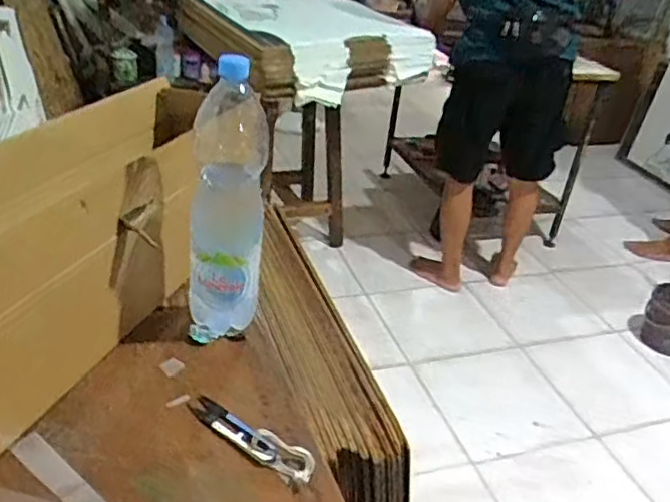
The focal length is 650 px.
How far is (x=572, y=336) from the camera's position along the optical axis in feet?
7.63

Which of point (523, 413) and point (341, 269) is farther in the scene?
point (341, 269)

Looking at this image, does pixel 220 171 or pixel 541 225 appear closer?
pixel 220 171

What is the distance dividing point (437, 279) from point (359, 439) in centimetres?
194.4

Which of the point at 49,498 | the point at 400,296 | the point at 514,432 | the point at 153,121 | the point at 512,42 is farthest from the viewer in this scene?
the point at 400,296

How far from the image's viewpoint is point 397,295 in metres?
2.40

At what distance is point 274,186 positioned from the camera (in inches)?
103.73

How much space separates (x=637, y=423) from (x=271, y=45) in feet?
5.14

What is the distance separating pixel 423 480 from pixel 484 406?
376 mm

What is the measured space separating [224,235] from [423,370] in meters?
1.40

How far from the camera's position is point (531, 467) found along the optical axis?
68.93 inches

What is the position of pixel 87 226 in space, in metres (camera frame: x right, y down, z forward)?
(-0.258, -0.026, 0.677)

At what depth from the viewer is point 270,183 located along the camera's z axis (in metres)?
2.62

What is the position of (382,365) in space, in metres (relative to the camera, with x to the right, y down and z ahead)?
(0.150, 0.361, 2.035)

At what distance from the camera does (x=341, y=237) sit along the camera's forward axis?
104.80 inches

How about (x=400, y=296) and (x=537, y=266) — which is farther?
(x=537, y=266)

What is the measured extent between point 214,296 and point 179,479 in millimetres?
237

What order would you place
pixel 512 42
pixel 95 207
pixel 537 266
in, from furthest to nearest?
1. pixel 537 266
2. pixel 512 42
3. pixel 95 207

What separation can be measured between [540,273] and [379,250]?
0.66 metres

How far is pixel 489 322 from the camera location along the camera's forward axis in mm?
2306

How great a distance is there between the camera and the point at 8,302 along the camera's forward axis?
60.0cm

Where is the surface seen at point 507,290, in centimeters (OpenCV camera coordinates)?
(67.1, 15.5, 252.7)

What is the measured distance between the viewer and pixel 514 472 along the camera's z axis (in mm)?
1736
